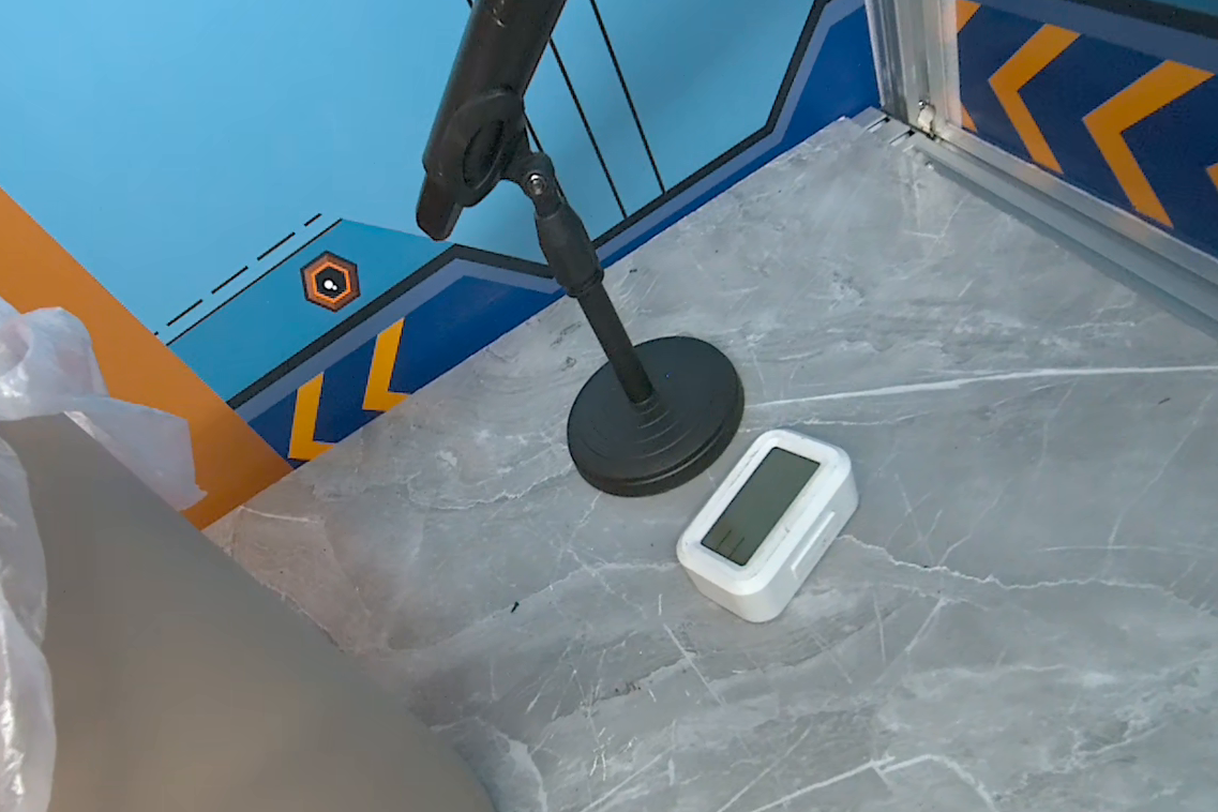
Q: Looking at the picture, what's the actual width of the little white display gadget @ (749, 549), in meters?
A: 0.058 meters
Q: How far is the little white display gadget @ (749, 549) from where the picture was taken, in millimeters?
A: 348 millimeters
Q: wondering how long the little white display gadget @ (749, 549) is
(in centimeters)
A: 9.3 centimeters
